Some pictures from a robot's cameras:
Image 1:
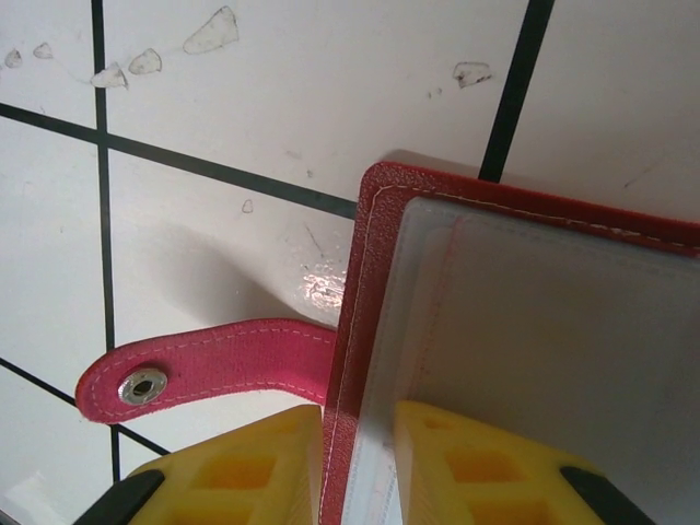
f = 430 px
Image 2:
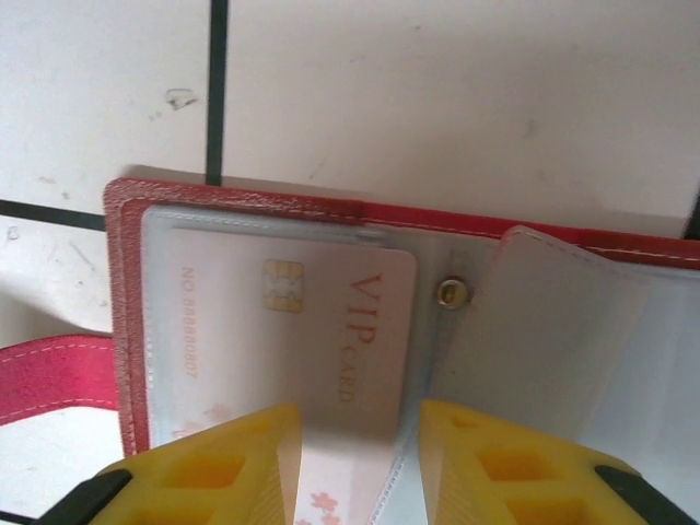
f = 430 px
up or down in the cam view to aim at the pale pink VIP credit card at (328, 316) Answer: Up
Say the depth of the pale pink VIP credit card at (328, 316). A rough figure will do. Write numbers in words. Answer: Nine centimetres
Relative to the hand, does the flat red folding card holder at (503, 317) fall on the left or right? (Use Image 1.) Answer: Right
